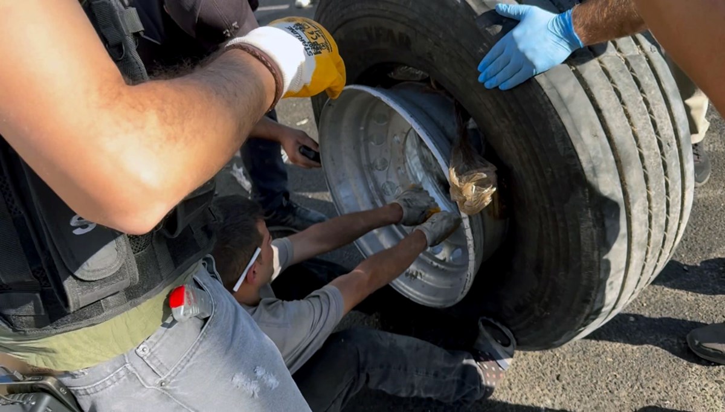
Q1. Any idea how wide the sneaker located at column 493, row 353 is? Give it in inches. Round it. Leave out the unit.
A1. 3

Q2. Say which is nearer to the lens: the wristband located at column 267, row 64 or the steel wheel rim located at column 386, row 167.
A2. wristband

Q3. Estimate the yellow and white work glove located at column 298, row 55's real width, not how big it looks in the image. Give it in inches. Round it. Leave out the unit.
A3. 5

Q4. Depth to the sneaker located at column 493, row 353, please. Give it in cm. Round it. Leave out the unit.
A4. 162

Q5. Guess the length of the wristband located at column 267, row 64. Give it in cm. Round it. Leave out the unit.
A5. 9

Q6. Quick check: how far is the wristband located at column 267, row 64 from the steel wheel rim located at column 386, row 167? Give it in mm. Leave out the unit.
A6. 797

